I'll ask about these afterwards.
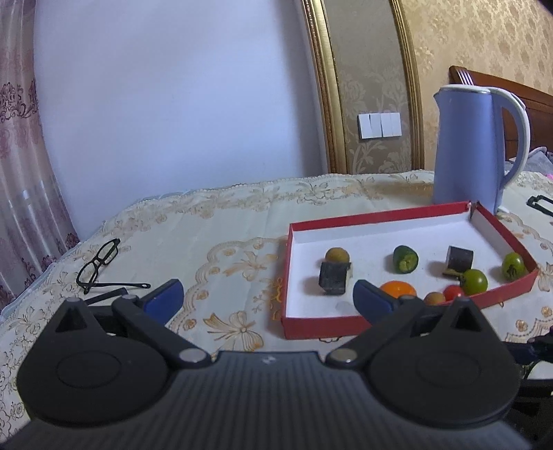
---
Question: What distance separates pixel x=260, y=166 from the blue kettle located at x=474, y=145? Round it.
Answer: Estimated: 30 inches.

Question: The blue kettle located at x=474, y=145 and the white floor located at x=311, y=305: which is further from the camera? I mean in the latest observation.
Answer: Probably the blue kettle.

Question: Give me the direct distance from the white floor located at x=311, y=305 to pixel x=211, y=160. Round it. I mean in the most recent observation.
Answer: roughly 32 inches

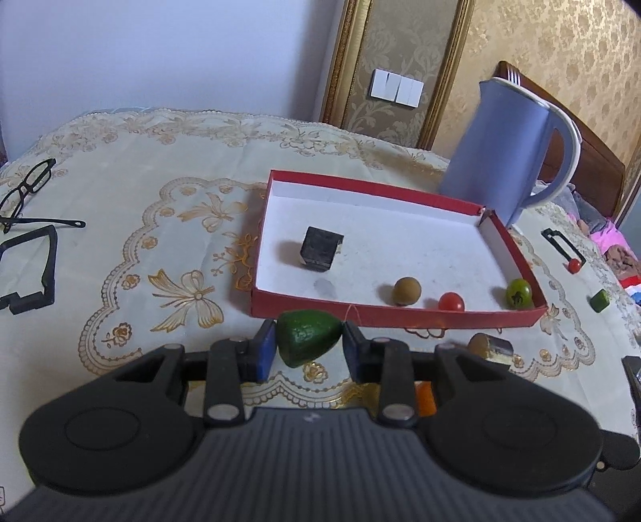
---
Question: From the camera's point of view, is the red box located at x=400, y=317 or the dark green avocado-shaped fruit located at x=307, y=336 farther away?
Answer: That would be the red box.

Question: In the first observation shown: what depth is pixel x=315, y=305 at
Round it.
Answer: Close to 11 inches.

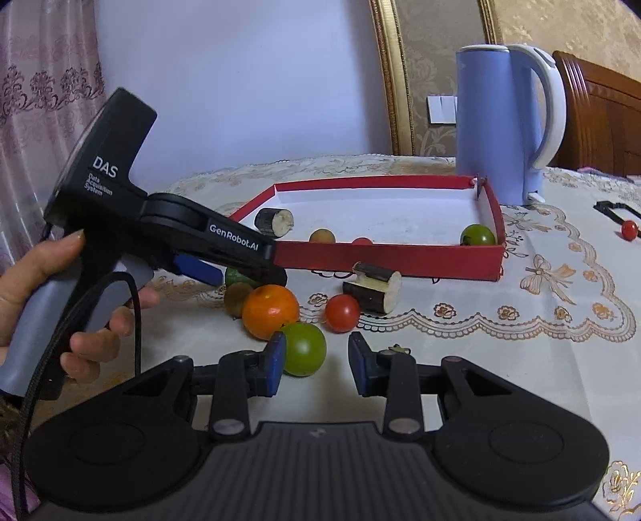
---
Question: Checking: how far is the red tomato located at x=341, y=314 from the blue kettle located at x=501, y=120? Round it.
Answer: I'd say 13 inches.

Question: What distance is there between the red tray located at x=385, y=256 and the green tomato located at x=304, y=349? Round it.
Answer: Roughly 5 inches in a straight line.

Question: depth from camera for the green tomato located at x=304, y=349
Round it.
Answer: Its depth is about 7 inches.

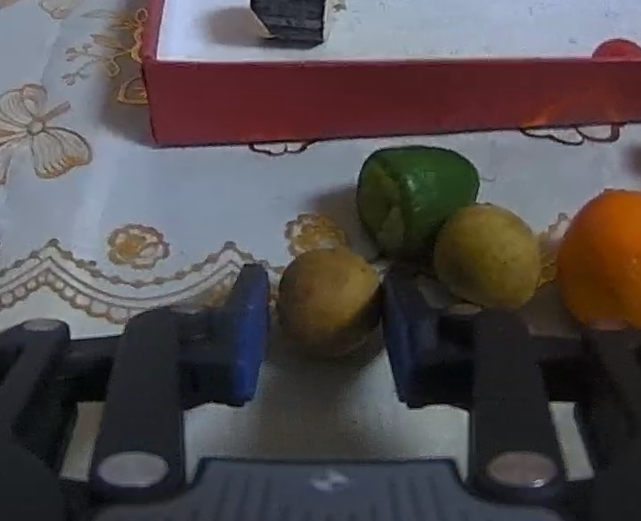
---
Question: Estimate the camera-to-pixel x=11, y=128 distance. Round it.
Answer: That's 9 inches.

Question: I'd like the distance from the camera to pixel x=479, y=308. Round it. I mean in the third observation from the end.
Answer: Maybe 11 inches.

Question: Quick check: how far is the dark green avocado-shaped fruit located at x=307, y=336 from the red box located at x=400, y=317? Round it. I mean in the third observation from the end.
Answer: About 5 inches apart.

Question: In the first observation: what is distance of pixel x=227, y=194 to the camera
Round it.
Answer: Looks like 26 inches.

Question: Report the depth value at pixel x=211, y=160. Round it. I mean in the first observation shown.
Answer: It's 38 inches away.

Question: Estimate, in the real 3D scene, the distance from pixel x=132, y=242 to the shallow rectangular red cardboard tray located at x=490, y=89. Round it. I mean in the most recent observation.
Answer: Estimated: 5 inches.

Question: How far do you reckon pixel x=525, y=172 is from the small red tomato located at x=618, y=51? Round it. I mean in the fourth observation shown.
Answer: About 3 inches apart.

